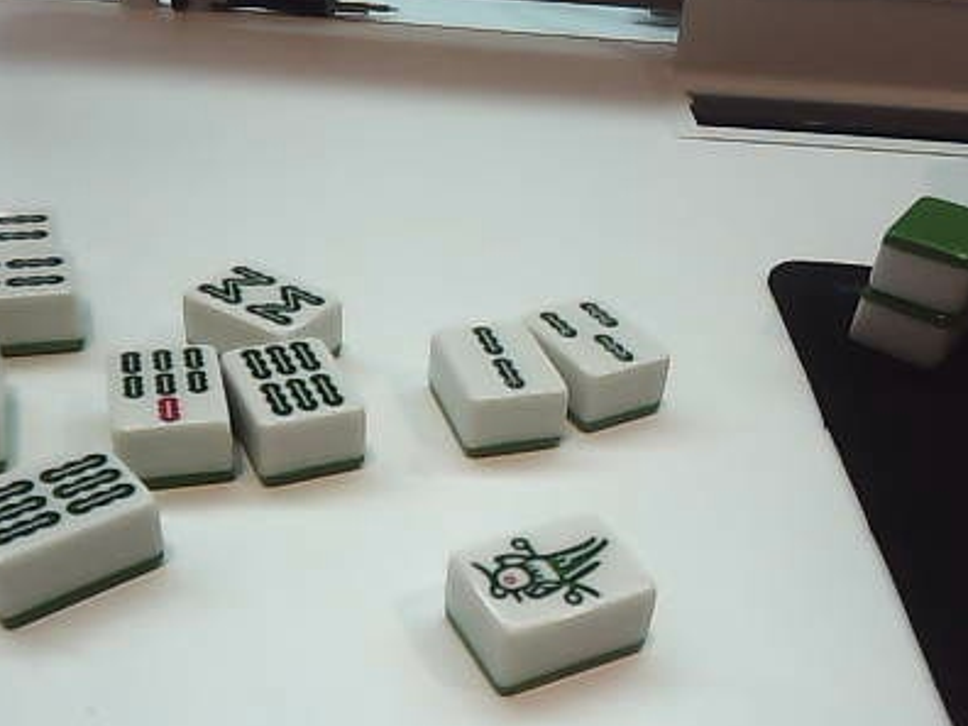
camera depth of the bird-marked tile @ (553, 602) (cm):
26.3
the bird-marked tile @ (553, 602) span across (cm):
4.8
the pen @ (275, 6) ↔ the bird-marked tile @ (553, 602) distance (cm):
55.5
